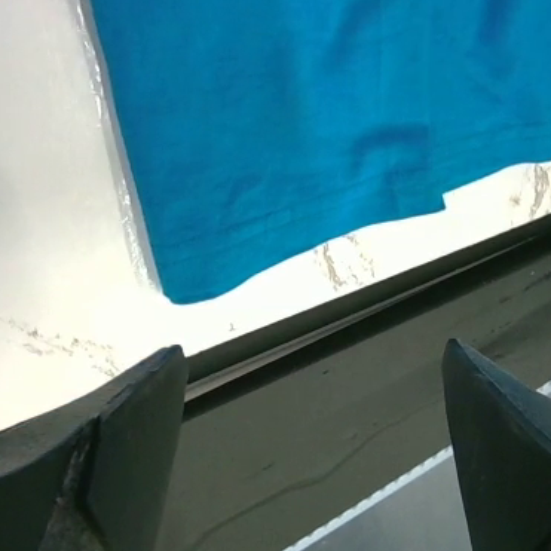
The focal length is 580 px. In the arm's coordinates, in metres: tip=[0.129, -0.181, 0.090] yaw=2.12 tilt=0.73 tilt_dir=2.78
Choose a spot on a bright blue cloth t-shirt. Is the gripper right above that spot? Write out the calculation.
Bright blue cloth t-shirt: at (314, 80)
Where the gripper would land: (191, 266)
Offset right in the image ≈ 0.056 m
Offset up in the image ≈ 0.057 m
Image right, in the arm's axes = (cos(yaw), sin(yaw)) = (cos(2.12), sin(2.12)) = (-0.522, 0.853)
Image up, in the arm's axes = (-sin(yaw), cos(yaw)) = (-0.853, -0.522)
Move = offset right × image right + offset up × image up = 0.056 × (-0.522, 0.853) + 0.057 × (-0.853, -0.522) = (-0.078, 0.018) m
Goal = tip + move = (0.129, -0.181) + (-0.078, 0.018) = (0.051, -0.163) m
Length of the move = √((-0.078)² + 0.018²) = 0.080 m
Lined up (within 0.02 m)? 0.080 ≥ 0.02, so no
